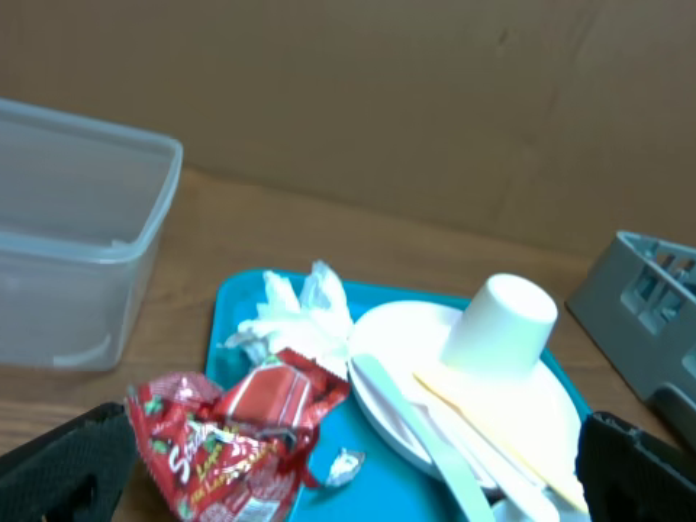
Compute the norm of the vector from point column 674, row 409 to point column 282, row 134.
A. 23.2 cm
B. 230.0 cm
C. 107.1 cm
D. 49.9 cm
D

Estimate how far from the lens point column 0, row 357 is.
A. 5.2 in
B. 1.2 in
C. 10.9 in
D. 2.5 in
C

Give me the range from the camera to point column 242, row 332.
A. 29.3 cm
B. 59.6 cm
A

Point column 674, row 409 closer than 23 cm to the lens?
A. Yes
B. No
B

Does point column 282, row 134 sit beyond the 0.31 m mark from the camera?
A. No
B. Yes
B

